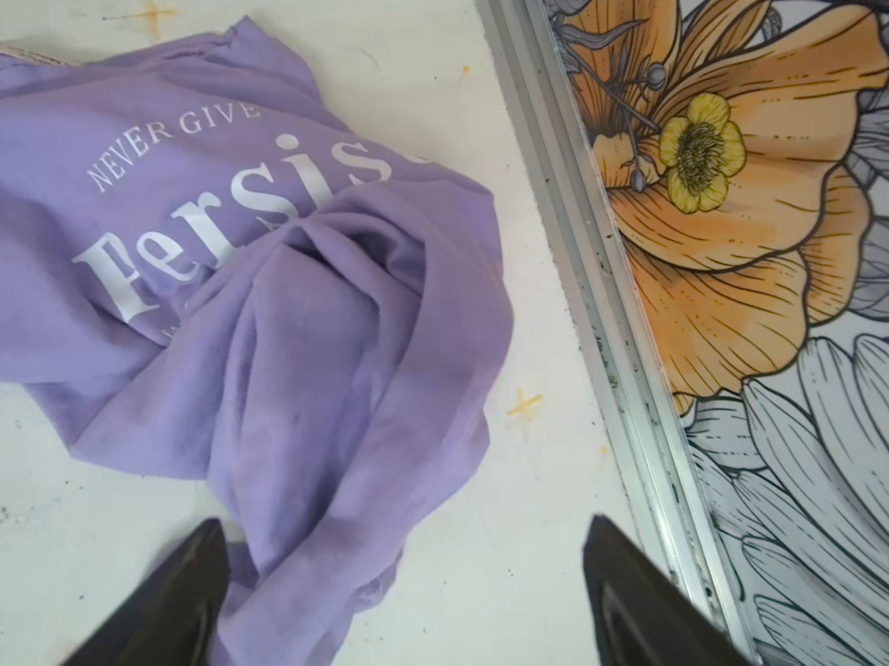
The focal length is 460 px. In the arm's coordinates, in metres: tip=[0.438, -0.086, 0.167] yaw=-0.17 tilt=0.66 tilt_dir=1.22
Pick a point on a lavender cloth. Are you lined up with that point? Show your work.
Lavender cloth: pixel (129, 234)
Going straight down, the gripper lands at: (374, 475)
Offset right in the image ≈ -0.114 m
Offset up in the image ≈ 0.094 m
Image right, in the arm's axes = (cos(yaw), sin(yaw)) = (cos(-0.17), sin(-0.17)) = (0.986, -0.169)
Image up, in the arm's axes = (-sin(yaw), cos(yaw)) = (0.169, 0.986)
Move = offset right * image right + offset up * image up = -0.114 * (0.986, -0.169) + 0.094 * (0.169, 0.986) = (-0.097, 0.112) m
New position = tip + move = (0.438, -0.086) + (-0.097, 0.112) = (0.341, 0.026) m
Length of the move = sqrt((-0.097)^2 + 0.112^2) = 0.148 m
Lined up (within 0.02 m)? 0.148 >= 0.02, so no
